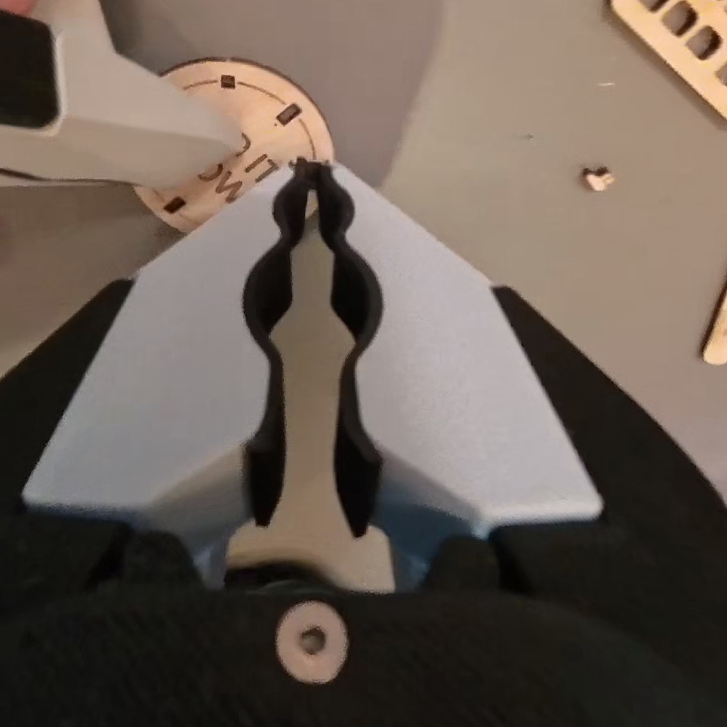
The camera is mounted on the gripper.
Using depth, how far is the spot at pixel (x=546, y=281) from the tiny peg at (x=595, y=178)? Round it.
4 cm
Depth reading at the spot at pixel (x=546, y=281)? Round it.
19 cm
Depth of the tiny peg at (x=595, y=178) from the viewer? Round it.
16 cm
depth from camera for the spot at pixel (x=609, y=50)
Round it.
13 cm
